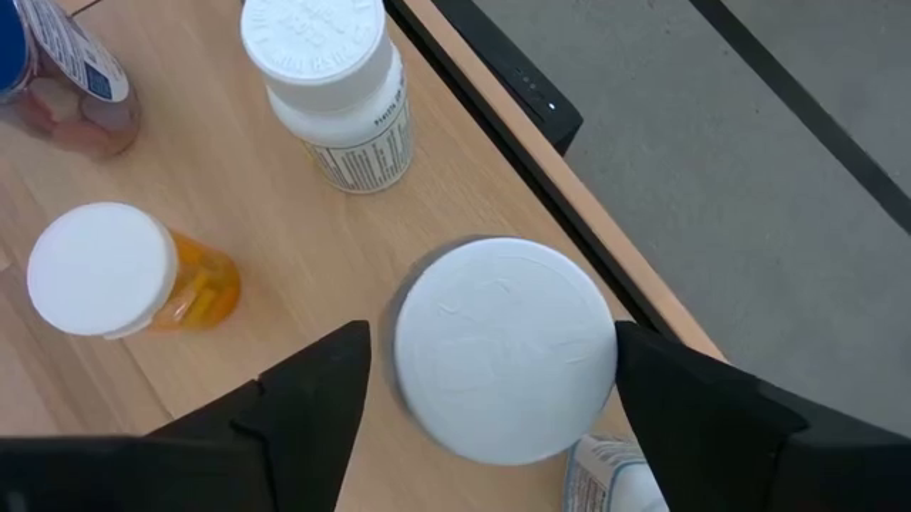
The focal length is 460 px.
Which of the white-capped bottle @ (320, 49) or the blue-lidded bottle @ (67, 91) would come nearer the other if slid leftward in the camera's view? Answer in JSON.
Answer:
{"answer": "the white-capped bottle"}
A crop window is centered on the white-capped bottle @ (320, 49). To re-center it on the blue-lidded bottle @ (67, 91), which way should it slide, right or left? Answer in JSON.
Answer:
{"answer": "left"}
